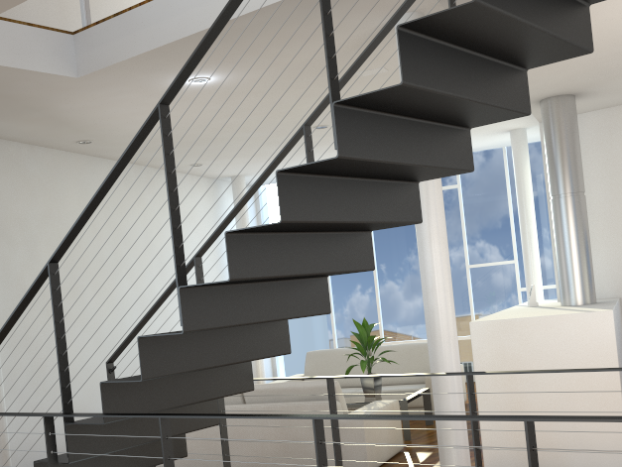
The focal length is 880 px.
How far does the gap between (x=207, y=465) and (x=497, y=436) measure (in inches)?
70.8

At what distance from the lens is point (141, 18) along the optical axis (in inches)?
178

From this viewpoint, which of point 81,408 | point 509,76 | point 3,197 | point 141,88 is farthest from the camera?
point 81,408

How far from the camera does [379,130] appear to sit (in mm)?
2920

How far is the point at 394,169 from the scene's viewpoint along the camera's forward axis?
3114 millimetres

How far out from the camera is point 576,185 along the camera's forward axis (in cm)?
579

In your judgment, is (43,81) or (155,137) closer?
(43,81)

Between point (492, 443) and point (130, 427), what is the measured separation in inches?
84.0

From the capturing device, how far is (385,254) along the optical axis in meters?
9.73

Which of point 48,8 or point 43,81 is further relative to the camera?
point 48,8

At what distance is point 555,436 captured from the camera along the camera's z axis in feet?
15.7

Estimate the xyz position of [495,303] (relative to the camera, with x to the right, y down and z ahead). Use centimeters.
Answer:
(193, 74, 930)

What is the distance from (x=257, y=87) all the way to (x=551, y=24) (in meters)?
2.89

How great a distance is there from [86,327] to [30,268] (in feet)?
2.56

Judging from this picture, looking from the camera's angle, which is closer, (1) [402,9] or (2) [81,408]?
(1) [402,9]

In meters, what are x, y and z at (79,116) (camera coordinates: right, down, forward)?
(-1.51, -0.77, 5.75)

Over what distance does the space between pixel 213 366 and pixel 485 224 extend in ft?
20.5

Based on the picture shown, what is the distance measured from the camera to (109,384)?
342 centimetres

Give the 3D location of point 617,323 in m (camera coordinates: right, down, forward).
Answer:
(1.78, 0.53, 5.21)

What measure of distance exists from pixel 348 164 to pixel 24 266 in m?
3.99

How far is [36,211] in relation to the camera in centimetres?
640

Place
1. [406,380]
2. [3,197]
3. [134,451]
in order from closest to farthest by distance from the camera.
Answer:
1. [134,451]
2. [3,197]
3. [406,380]

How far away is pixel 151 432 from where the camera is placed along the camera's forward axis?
12.7 ft
